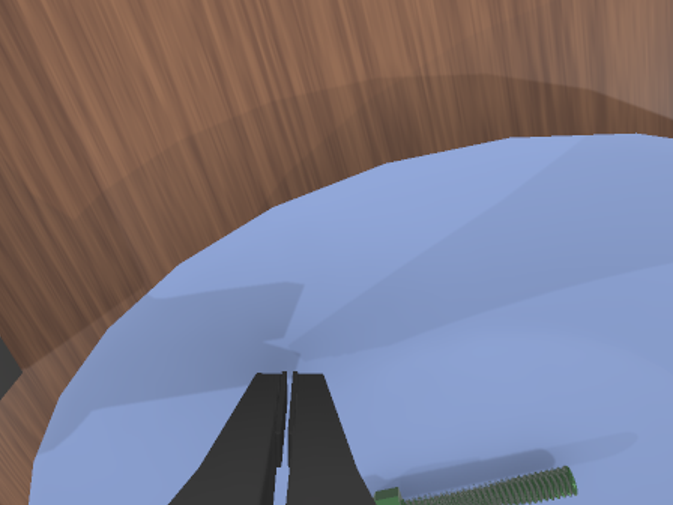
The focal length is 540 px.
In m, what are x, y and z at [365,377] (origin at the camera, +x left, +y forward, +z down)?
(-0.007, 0.138, 0.032)

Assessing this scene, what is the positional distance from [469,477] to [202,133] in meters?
0.117

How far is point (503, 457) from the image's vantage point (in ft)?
0.494

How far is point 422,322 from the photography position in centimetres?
12.8

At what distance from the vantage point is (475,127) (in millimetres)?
116

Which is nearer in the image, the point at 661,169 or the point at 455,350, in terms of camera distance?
the point at 661,169

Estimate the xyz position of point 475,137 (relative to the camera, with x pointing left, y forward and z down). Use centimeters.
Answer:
(-3.0, 11.6, -2.5)

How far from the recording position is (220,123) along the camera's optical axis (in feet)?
0.376

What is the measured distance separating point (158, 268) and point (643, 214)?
105 millimetres

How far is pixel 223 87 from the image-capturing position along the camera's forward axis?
0.111 meters

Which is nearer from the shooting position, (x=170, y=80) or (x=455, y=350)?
(x=170, y=80)

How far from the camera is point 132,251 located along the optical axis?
127mm

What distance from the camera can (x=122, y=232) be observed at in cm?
12.5

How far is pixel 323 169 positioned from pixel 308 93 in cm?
1.6

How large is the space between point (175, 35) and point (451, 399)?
10.7 cm

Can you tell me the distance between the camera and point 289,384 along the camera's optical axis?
0.135 m
